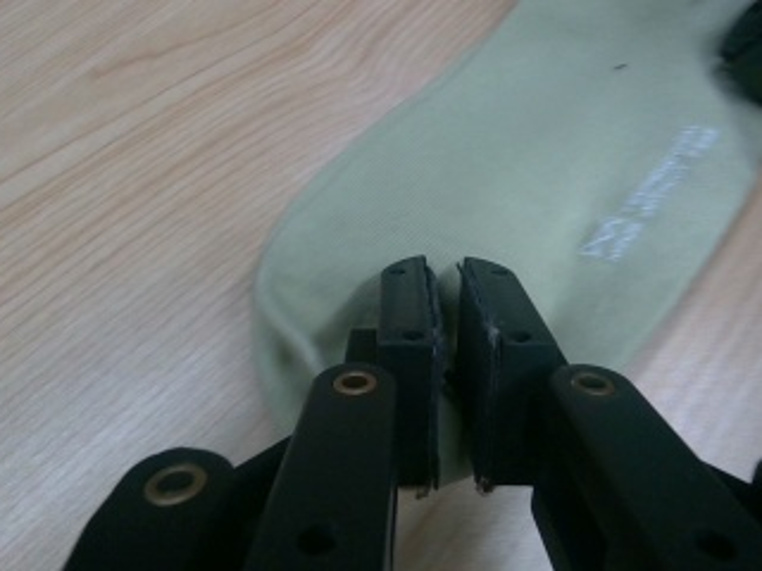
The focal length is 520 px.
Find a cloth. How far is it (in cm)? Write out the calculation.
Position in the image: (565, 165)
Edges: (415, 97), (633, 356)
Size in pixels = √((633 − 415)² + (356 − 97)²) = 339 px
Physical size ≈ 8.4 cm
Distance = focal length × physical size / size in pixels = 520 × 8.4 / 339 = 12.9 cm
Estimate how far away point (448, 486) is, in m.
0.102
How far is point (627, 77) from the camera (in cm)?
13.9
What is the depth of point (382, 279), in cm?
9.5
